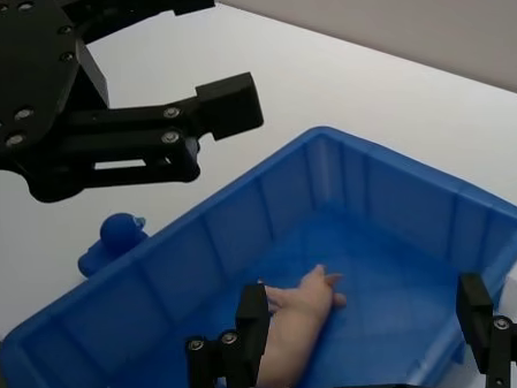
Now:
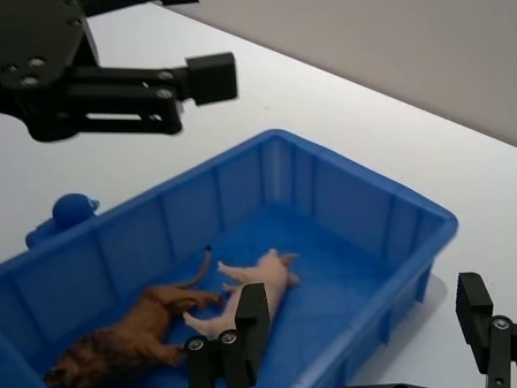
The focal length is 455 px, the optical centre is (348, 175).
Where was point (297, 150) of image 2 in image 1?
[345, 148]
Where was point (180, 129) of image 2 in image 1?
[197, 174]
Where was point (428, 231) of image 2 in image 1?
[500, 235]
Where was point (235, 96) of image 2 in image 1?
[259, 121]
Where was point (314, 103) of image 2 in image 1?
[361, 85]
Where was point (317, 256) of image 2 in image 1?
[375, 262]
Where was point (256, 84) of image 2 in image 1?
[298, 71]
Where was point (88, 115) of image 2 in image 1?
[95, 165]
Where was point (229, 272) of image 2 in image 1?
[282, 291]
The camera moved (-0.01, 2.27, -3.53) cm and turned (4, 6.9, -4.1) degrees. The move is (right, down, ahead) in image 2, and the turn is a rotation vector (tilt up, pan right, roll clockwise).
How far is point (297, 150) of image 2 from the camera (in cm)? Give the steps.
In image 1: (345, 148)
Lens distortion: small
Corrected for the turn = (345, 148) rotated by (-4, -6.9, 4.1) degrees = (291, 178)
Disparity in y = 178 - 150 = 28 px
Pixels from centre = 178 - 175 = 3 px
Depth = (focal length · move down - pixels from centre · move ahead) / disparity = (455 · 2.27 - 3 · (-3.53)) / 28 = (1032.85 - (-10.59)) / 28 = 1043.44 / 28 = 37.3 cm
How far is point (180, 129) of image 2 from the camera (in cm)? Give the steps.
In image 1: (197, 174)
Lens distortion: small
Corrected for the turn = (197, 174) rotated by (-4, -6.9, 4.1) degrees = (132, 193)
Disparity in y = 193 - 129 = 64 px
Pixels from centre = 193 - 175 = 18 px
Depth = (focal length · move down - pixels from centre · move ahead) / disparity = (455 · 2.27 - 18 · (-3.53)) / 64 = (1032.85 - (-63.54)) / 64 = 1096.39 / 64 = 17.1 cm
